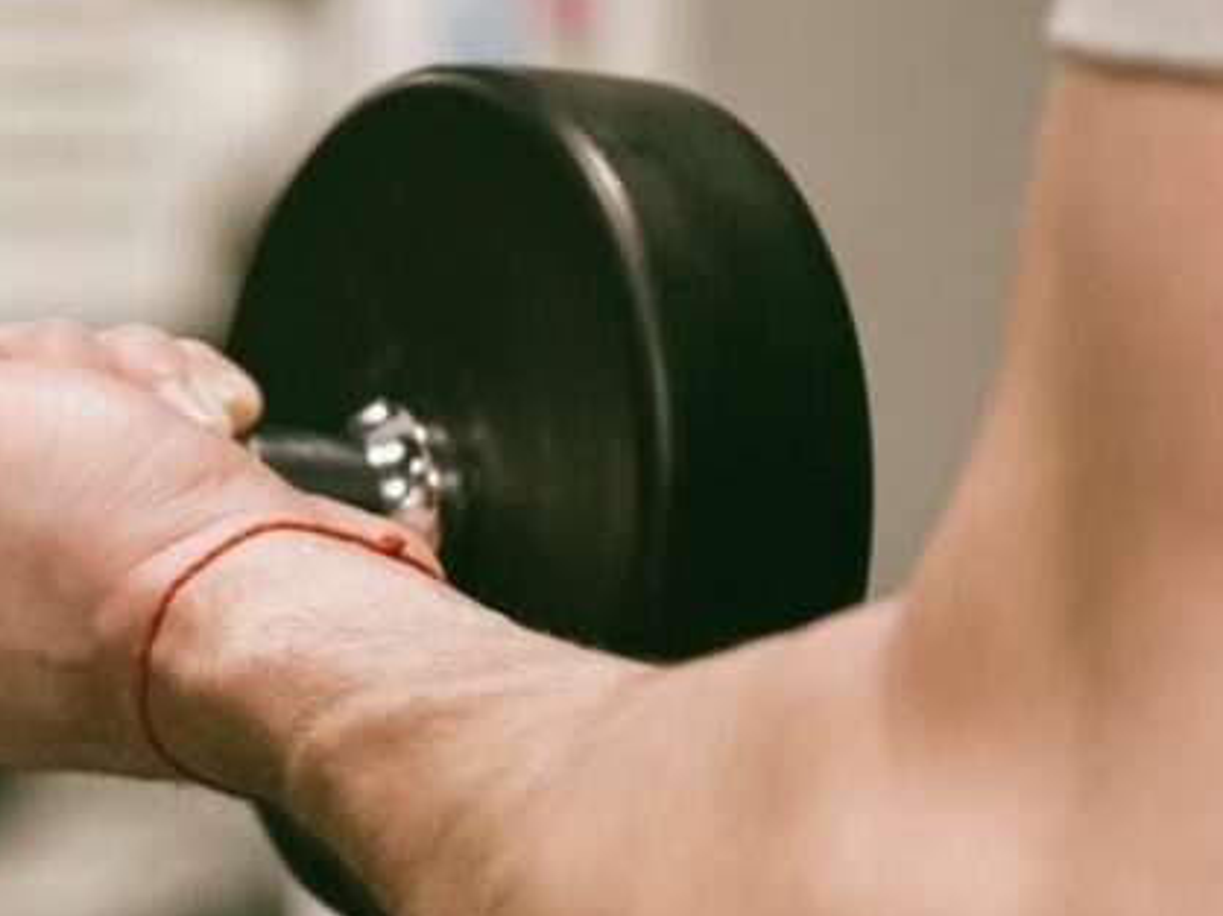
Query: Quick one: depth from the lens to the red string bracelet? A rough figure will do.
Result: Roughly 89 cm.
